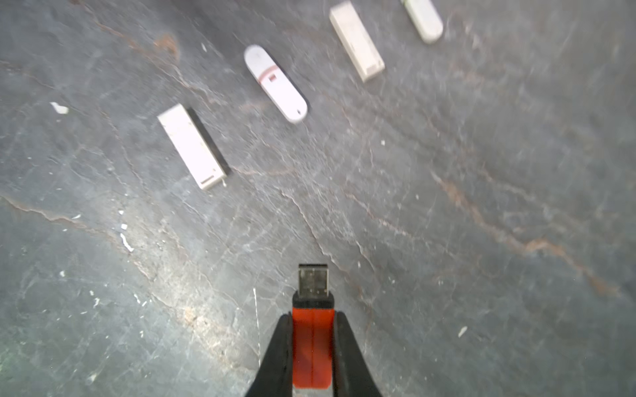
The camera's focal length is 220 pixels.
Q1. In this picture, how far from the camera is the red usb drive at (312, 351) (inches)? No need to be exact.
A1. 3 inches

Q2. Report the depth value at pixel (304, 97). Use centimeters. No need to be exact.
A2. 17 centimeters

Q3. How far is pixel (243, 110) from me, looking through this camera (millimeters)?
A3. 165 millimeters

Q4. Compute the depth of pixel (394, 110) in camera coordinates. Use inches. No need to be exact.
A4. 7 inches

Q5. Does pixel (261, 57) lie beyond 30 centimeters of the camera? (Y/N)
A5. N

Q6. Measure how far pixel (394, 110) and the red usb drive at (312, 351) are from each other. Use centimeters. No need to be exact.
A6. 16 centimeters

